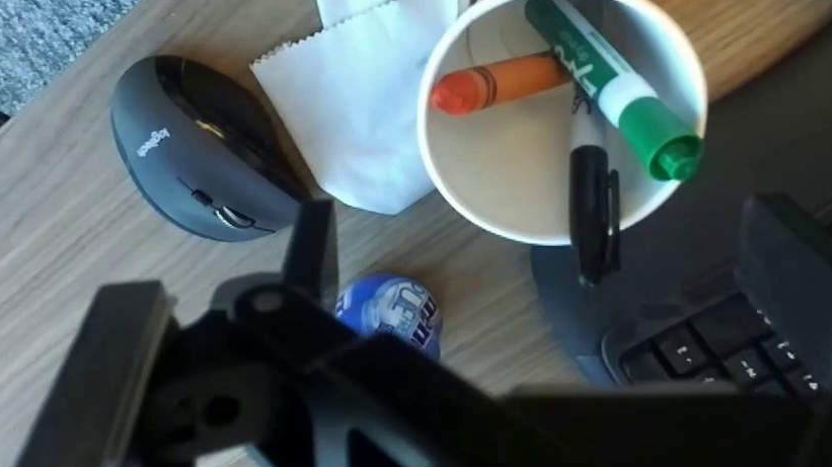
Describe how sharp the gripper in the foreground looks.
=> Somewhat blurry
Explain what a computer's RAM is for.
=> RAM temporarily holds the data and programs a computer is currently using.
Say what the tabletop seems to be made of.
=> Wood or wood-look laminate
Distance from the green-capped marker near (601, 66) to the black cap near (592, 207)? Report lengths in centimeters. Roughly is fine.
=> 5 centimetres
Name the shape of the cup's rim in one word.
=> Round
